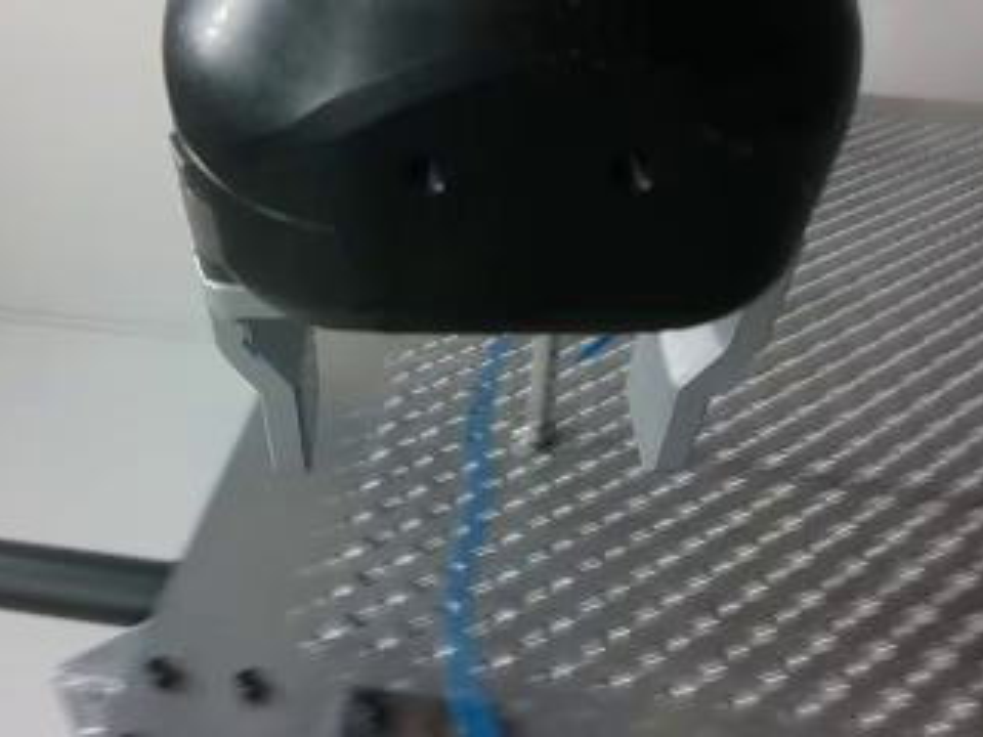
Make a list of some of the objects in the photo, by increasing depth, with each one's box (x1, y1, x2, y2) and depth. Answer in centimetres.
- blue cable: [445, 338, 507, 737], 33.2 cm
- metal rod: [525, 335, 556, 451], 41.0 cm

